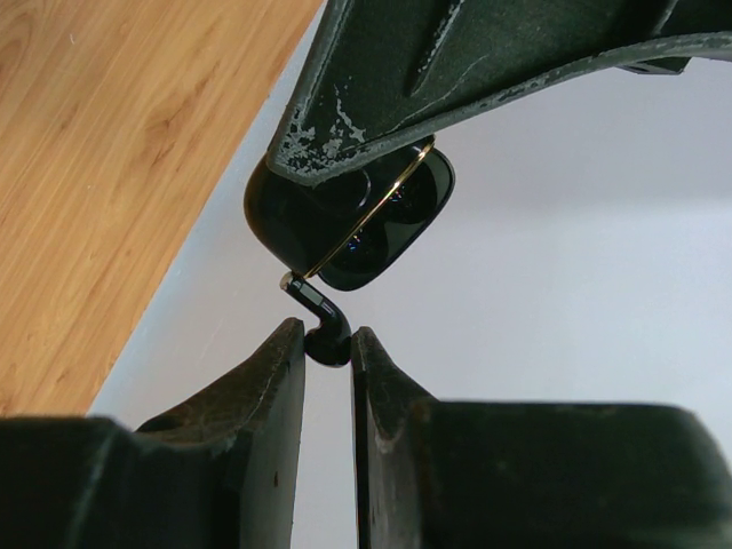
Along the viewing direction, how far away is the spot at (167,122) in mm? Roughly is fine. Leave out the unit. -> 469
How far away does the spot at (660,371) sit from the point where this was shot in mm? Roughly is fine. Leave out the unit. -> 587
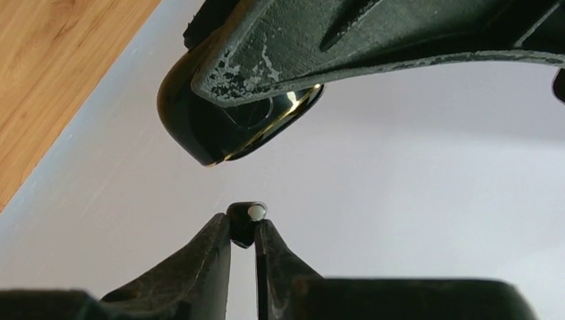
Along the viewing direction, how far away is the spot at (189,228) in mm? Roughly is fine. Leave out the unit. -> 554
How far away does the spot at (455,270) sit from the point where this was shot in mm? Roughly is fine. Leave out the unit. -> 594
